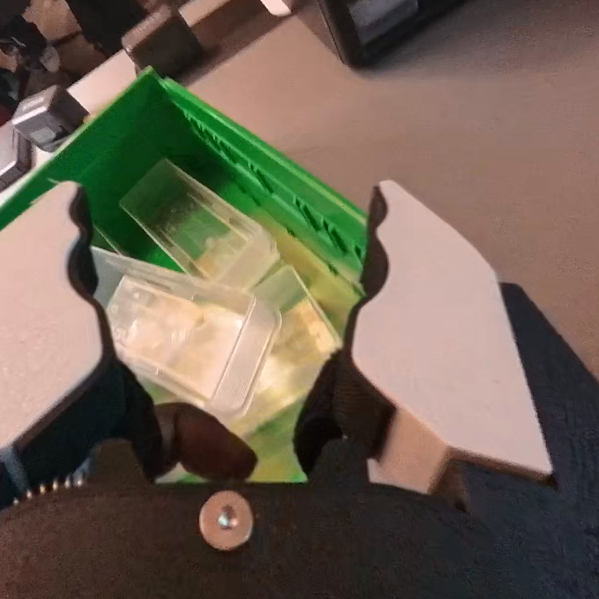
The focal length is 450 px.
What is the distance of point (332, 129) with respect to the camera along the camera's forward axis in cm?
35.0

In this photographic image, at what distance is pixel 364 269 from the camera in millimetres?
108

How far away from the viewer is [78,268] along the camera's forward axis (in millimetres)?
89

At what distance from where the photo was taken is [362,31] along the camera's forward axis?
33.0 centimetres

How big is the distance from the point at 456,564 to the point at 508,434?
0.074 feet

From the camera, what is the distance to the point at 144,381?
23.1 cm

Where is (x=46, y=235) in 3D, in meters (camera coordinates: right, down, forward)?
(-0.057, -0.014, 0.091)

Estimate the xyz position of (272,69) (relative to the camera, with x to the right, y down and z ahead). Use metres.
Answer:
(-0.027, -0.231, 0.413)

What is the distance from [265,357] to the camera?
0.219 metres

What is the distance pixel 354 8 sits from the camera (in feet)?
1.014

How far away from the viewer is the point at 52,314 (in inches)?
3.01

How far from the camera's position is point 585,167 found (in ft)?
0.879

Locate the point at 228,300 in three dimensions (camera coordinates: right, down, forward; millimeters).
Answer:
(-37, -1, 226)

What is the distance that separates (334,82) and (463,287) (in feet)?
1.101
